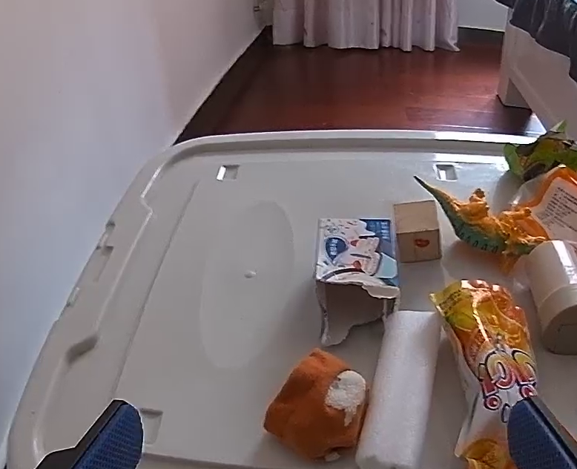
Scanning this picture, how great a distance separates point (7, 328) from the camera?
1.823 feet

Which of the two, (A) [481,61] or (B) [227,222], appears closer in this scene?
(B) [227,222]

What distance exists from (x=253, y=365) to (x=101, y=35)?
2.447ft

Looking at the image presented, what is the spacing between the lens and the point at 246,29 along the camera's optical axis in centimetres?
171.0

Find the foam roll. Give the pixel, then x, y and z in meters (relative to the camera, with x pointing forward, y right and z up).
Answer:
[403, 392], at (0.247, 0.066, -0.092)

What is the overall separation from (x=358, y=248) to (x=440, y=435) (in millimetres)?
132

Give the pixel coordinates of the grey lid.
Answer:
[191, 244]

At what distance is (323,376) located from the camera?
23.4cm

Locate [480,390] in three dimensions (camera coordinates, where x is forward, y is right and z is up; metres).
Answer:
(0.214, 0.101, -0.081)

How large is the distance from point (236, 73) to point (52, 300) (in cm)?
116.0

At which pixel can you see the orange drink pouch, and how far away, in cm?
[488,363], 21.9 cm

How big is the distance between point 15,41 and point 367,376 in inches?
25.59

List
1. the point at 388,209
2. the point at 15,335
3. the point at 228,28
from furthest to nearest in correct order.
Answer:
1. the point at 228,28
2. the point at 15,335
3. the point at 388,209

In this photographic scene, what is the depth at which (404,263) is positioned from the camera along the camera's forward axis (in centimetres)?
35.0

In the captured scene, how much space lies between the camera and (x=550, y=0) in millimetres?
779

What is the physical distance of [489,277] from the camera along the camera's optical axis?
1.075 ft

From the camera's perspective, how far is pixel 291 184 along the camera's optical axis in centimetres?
44.4

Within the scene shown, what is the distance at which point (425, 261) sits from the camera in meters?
0.349

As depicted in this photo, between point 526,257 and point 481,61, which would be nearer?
point 526,257

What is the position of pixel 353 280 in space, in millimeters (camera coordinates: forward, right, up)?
(277, 40, -28)
